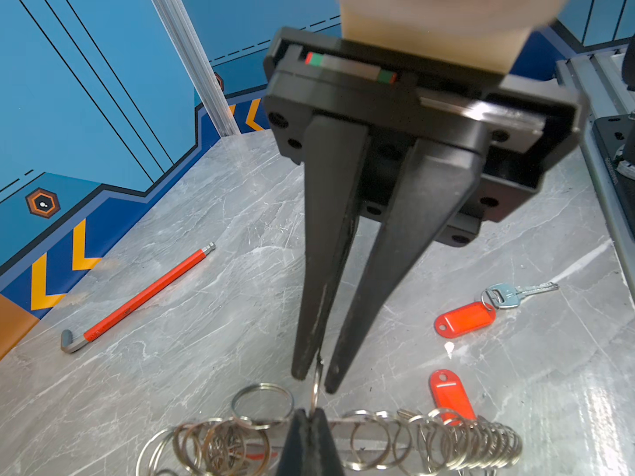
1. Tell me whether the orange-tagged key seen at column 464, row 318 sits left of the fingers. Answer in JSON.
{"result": false}
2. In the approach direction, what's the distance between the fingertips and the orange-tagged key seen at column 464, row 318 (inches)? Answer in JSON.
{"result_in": 5.4}
